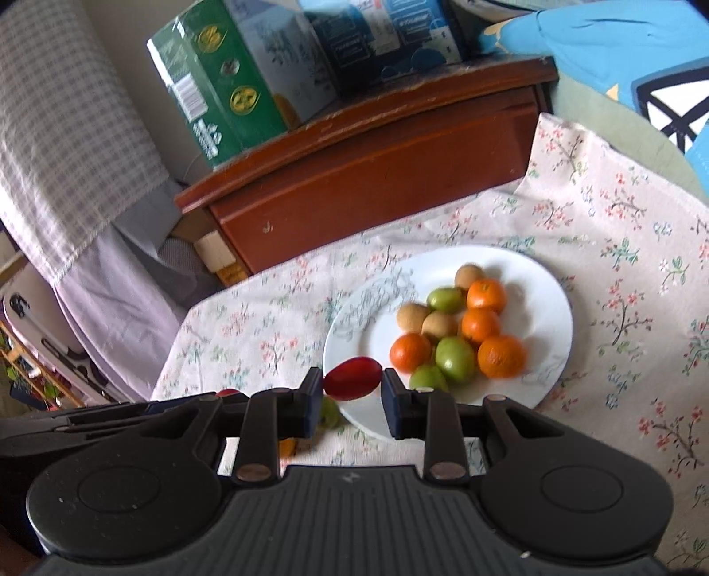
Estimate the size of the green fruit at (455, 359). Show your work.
Physical size ≈ 2.7 cm
Edges: (441, 371), (471, 346)
Apparent size = √((471 - 441)² + (371 - 346)²) = 39 px
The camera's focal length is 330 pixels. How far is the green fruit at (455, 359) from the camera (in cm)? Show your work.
Depth = focal length × physical size / apparent size = 330 × 2.7 / 39 = 22.8 cm
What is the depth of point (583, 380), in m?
0.18
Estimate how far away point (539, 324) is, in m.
0.22
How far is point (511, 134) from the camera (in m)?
0.32
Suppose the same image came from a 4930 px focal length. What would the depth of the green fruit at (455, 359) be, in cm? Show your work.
Depth = focal length × physical size / apparent size = 4930 × 2.7 / 39 = 341.3 cm
